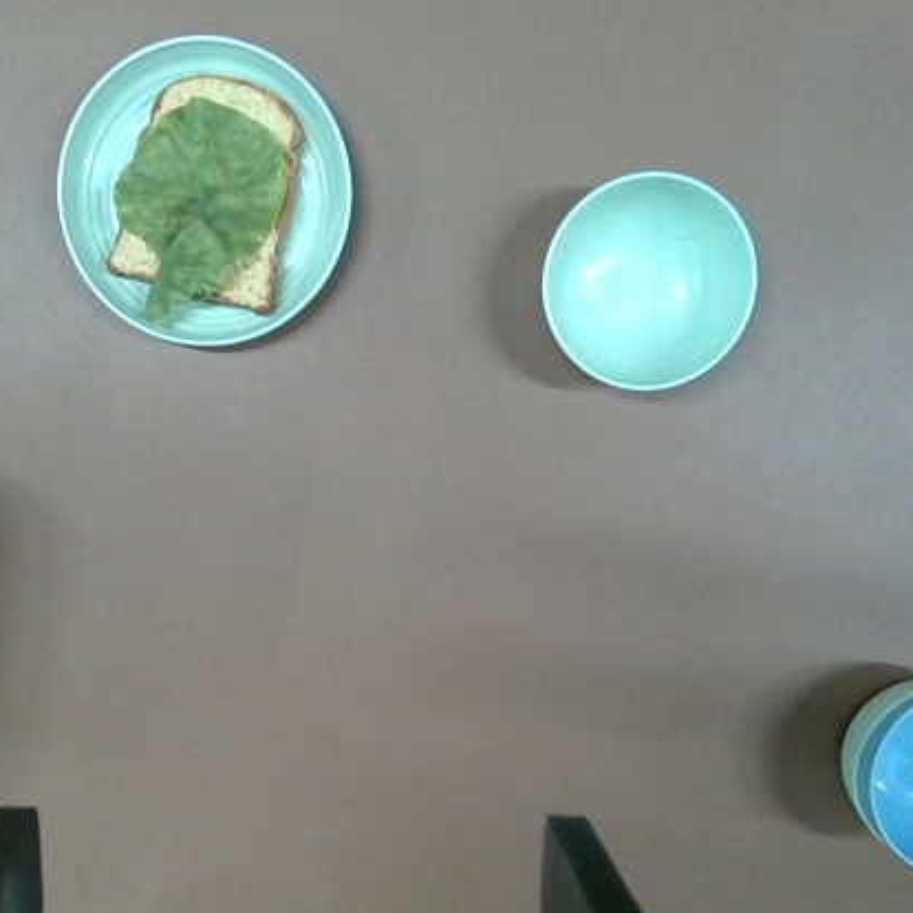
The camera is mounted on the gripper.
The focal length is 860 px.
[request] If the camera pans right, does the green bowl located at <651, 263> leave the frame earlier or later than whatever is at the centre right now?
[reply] Later.
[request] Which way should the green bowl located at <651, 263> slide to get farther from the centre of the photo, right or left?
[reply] Right.
